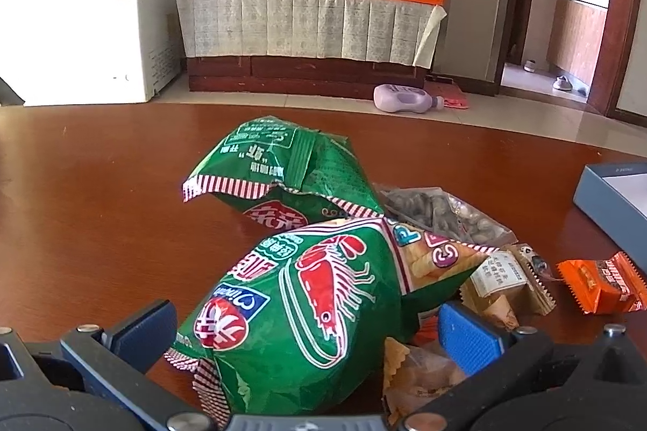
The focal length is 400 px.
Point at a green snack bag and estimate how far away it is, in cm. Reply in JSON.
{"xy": [286, 174], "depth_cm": 22.4}
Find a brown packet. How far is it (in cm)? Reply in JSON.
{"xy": [504, 274], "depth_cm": 21.2}
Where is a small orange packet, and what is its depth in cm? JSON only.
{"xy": [609, 286], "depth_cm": 21.0}
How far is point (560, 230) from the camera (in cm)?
30.3
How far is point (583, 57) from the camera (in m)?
2.622
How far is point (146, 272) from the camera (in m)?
0.245
